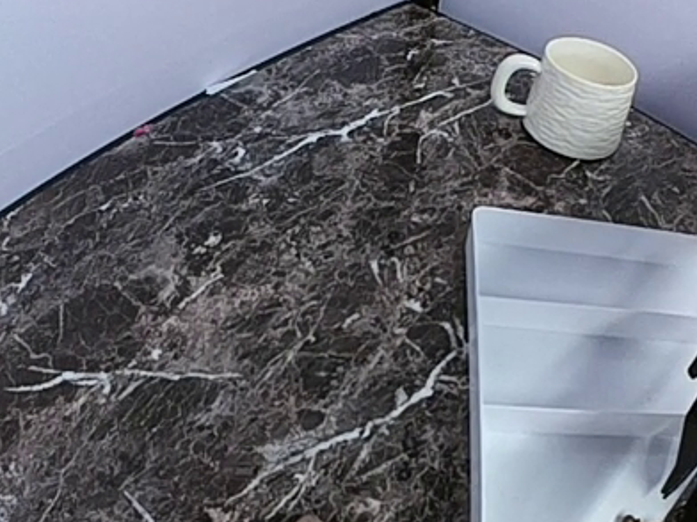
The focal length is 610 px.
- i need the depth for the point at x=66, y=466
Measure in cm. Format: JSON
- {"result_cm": 34.3}
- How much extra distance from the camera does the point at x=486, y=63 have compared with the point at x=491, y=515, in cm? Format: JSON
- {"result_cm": 34.2}
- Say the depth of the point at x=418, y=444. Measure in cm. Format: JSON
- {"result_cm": 36.1}
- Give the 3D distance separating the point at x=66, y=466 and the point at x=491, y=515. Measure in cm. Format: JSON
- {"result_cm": 26.4}
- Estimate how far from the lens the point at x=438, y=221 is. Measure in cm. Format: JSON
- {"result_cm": 49.0}
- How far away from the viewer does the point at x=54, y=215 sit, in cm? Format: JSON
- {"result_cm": 49.1}
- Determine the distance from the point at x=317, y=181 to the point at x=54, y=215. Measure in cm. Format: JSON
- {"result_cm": 23.3}
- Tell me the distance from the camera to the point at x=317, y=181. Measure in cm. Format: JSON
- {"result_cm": 51.9}
